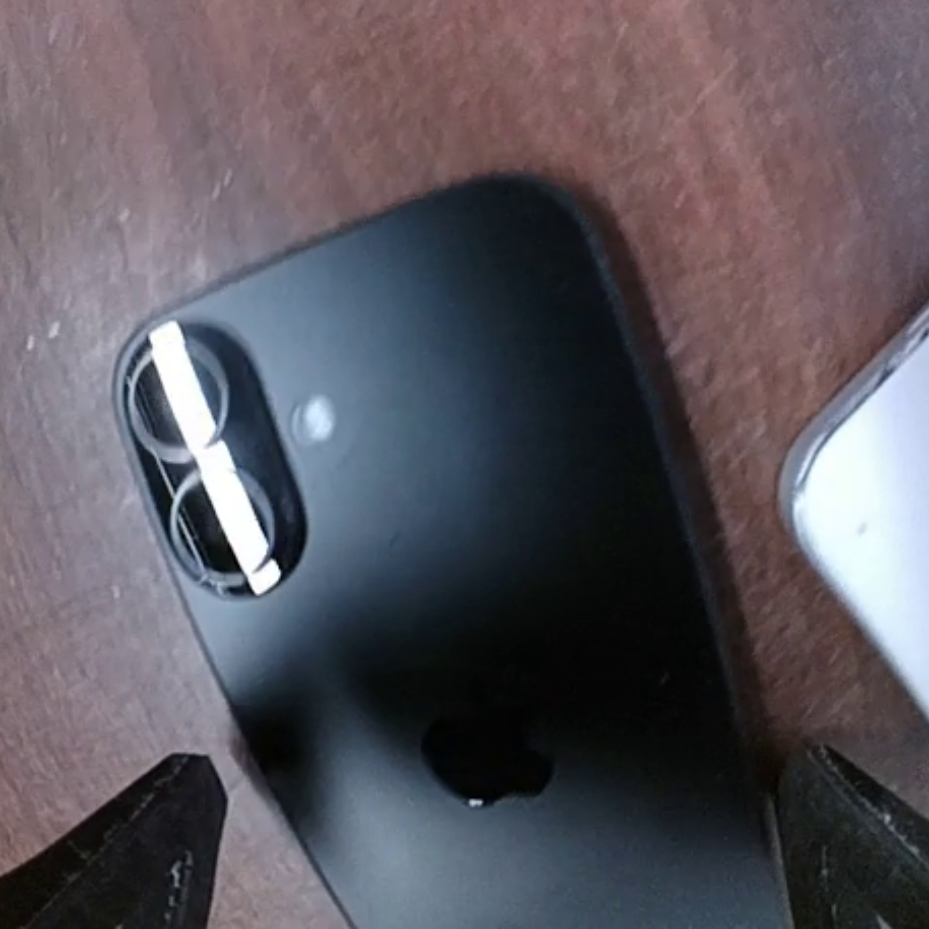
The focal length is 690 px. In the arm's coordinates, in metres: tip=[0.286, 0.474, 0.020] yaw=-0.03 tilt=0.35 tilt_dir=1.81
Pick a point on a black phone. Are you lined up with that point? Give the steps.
Black phone: pixel (478, 625)
Spot straight below the gripper: (499, 801)
Gap right in the picture: about -0.002 m
Gap up in the picture: about 0.029 m
Picture right, in the arm's axes = (cos(yaw), sin(yaw)) = (cos(-0.03), sin(-0.03)) = (1.000, -0.030)
Picture up, in the arm's axes = (-sin(yaw), cos(yaw)) = (0.030, 1.000)
Move = gap right * picture right + gap up * picture up = -0.002 * (1.000, -0.030) + 0.029 * (0.030, 1.000) = (-0.001, 0.029) m
Goal = tip + move = (0.286, 0.474) + (-0.001, 0.029) = (0.285, 0.503) m
Distance to move = sqrt((-0.001)^2 + 0.029^2) = 0.029 m
Lined up (within 0.02 m)? 0.029 >= 0.02, so no
